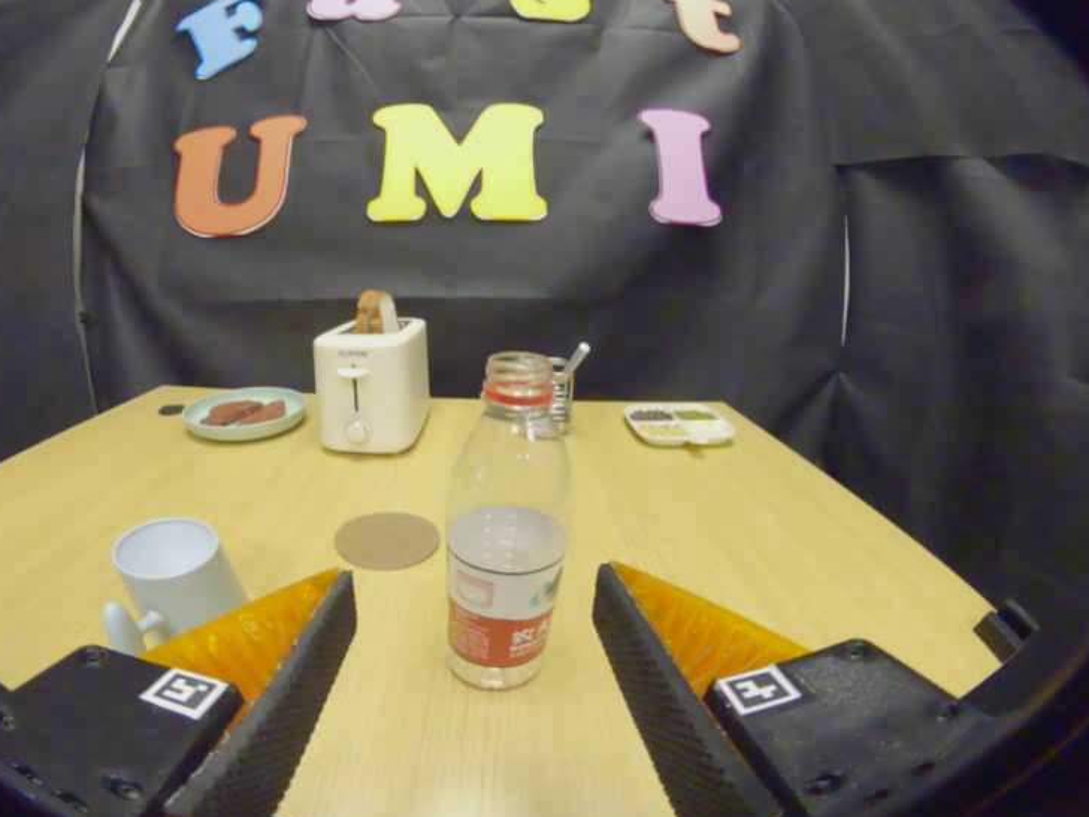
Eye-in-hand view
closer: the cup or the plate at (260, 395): the cup
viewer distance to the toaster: 569 mm
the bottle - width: 53 mm
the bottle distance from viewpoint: 206 mm
